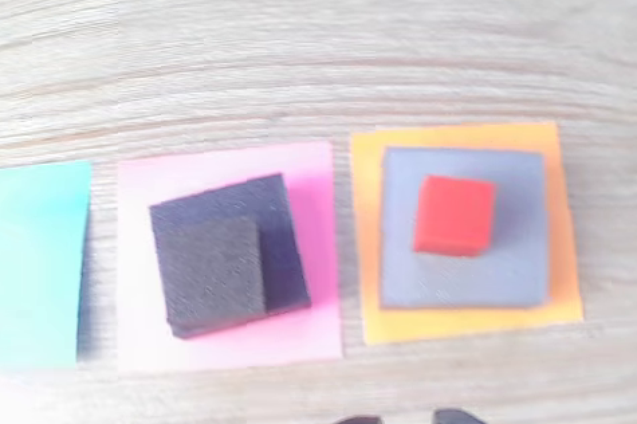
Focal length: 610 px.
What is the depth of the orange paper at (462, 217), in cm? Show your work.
Physical size ≈ 11.0 cm
Edge pixels: (452, 126), (475, 331)
Apparent size = √((475 - 452)² + (331 - 126)²) = 206 px
Distance = focal length · physical size / apparent size = 610 · 11.0 / 206 = 32.6 cm
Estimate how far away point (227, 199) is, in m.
0.287
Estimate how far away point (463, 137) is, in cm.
32.2
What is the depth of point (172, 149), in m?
0.321
